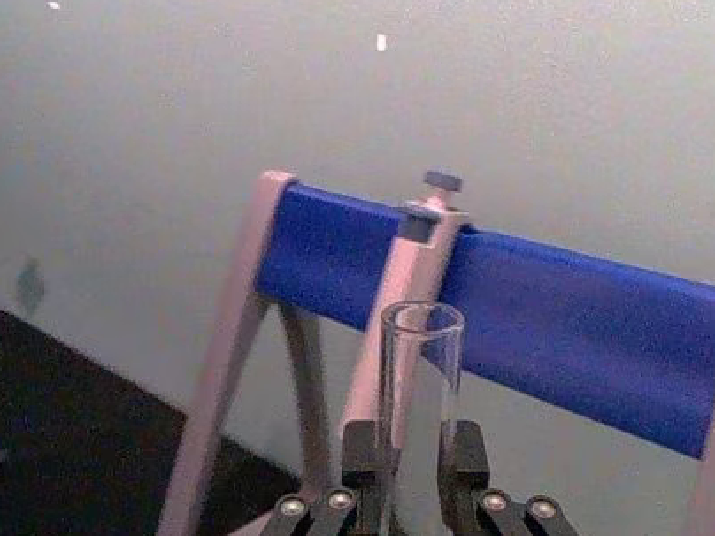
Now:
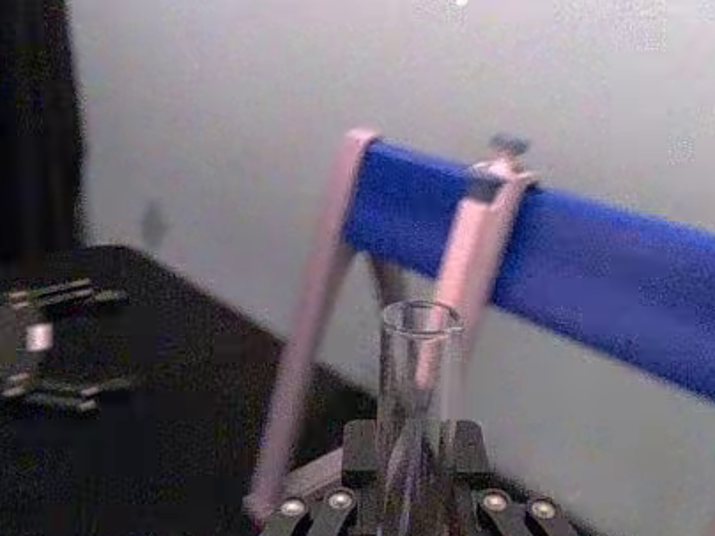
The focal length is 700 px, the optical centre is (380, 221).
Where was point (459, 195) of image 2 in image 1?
[389, 234]
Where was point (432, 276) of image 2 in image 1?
[357, 325]
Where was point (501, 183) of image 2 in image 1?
[435, 220]
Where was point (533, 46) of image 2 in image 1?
[454, 93]
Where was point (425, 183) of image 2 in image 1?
[349, 225]
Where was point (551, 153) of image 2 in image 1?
[472, 200]
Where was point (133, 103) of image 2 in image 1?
[14, 152]
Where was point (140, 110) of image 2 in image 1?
[22, 160]
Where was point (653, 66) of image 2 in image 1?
[575, 112]
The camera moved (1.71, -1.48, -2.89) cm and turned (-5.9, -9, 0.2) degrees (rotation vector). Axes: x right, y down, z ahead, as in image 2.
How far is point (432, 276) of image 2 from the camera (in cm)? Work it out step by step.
Match in image 1: (357, 325)
Lens distortion: small
With the camera's turn undone = (357, 325) rotated by (5.9, 9, -0.2) degrees = (467, 252)
Shift in x = 467 - 432 = 35 px
Pixels from centre = 467 - 380 = 87 px
Depth = (focal length * move right - pixels from centre * move ahead) / shift = (700 * 1.71 - 87 * (-2.89)) / 35 = (1197 - (-251.43)) / 35 = 1448.43 / 35 = 41.4 cm
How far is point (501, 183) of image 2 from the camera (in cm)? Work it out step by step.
Match in image 1: (435, 220)
Lens distortion: small
With the camera's turn undone = (435, 220) rotated by (5.9, 9, -0.2) degrees = (549, 146)
Shift in x = 549 - 501 = 48 px
Pixels from centre = 549 - 380 = 169 px
Depth = (focal length * move right - pixels from centre * move ahead) / shift = (700 * 1.71 - 169 * (-2.89)) / 48 = (1197 - (-488.41)) / 48 = 1685.41 / 48 = 35.1 cm
